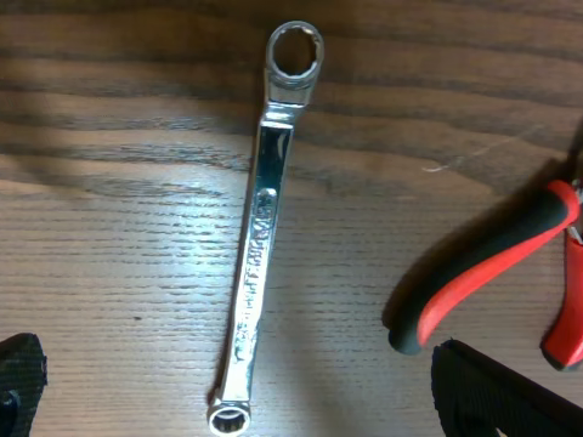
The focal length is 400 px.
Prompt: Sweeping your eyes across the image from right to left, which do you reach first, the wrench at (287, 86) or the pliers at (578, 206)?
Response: the pliers

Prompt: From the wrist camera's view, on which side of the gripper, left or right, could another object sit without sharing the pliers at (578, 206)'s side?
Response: left

